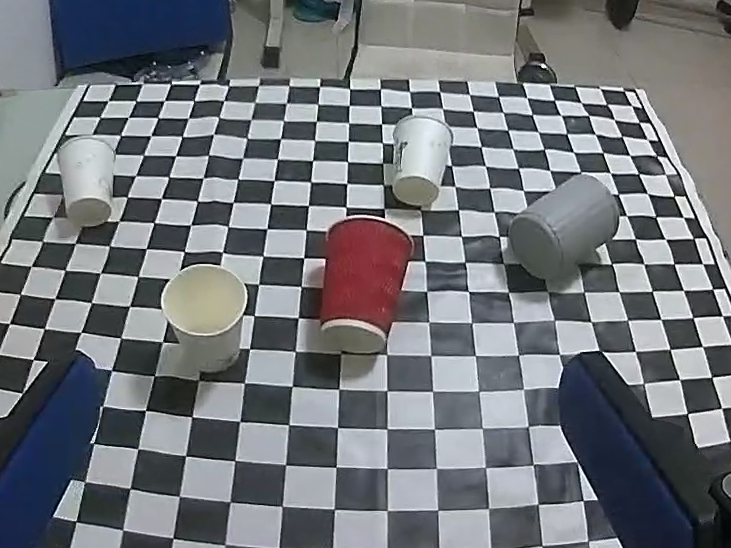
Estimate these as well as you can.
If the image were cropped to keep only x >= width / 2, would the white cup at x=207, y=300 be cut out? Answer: yes
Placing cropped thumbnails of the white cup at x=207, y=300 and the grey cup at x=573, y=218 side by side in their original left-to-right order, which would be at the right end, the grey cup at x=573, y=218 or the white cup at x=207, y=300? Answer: the grey cup
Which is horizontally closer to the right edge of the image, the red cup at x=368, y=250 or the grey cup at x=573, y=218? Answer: the grey cup
